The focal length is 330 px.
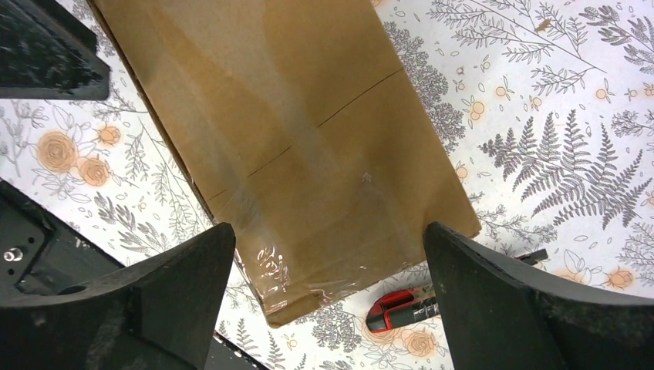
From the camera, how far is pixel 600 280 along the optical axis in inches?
12.34

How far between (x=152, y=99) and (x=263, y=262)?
0.09 metres

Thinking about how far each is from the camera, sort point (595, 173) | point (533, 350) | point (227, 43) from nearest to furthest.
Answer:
point (533, 350)
point (227, 43)
point (595, 173)

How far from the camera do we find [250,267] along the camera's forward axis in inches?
6.23

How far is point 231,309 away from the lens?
0.33 m

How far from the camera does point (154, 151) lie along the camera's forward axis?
0.32 meters

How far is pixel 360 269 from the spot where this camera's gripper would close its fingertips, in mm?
26

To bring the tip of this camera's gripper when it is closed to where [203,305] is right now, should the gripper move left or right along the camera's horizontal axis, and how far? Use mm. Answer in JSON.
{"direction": "left", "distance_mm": 43}

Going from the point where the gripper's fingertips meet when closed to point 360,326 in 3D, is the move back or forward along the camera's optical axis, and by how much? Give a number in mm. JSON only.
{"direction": "forward", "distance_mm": 179}

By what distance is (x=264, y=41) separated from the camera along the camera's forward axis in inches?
5.80

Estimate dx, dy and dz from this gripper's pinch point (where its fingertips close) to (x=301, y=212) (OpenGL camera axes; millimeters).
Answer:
(-12, 7, -5)

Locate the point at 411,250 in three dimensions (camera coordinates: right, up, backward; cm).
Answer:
(3.8, -2.9, -15.5)

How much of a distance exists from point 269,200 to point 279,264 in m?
0.03

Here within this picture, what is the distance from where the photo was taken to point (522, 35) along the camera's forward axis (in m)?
0.29

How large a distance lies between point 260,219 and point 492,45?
0.27 meters

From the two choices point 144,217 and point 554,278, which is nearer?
point 554,278

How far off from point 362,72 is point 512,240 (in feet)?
0.82

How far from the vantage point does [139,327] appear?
0.08 m

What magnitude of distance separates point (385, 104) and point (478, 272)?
3.29 inches

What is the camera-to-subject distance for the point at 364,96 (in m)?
0.15

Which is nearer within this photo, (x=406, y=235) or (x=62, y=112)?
(x=406, y=235)

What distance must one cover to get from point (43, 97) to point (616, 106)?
40.2 centimetres

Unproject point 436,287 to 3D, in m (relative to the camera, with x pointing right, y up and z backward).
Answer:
(0.043, -0.040, -0.134)

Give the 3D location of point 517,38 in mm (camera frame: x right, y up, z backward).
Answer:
(167, 133, -293)

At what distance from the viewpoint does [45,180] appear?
0.33m

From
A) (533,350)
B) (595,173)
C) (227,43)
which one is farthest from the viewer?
(595,173)

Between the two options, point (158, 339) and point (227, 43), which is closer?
point (158, 339)
